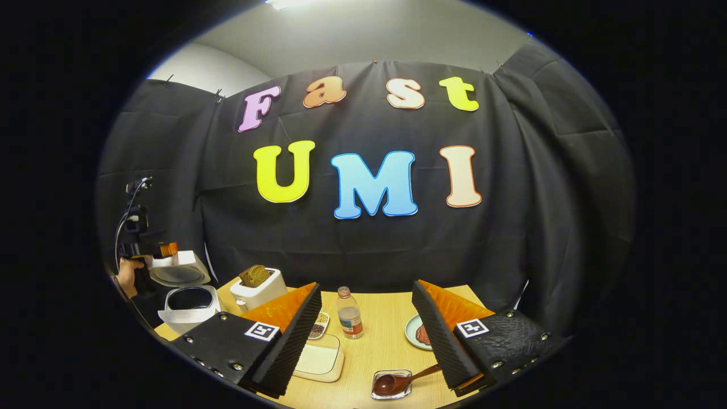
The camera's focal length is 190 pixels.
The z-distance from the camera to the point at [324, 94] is 75.1 centimeters.
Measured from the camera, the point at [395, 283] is 73.9 centimeters away.
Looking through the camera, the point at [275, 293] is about 52.8 centimeters away.
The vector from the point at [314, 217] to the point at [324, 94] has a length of 70.6 centimeters.
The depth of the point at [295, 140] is 76.0 centimeters.
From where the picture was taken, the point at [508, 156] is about 64.6 centimeters away.
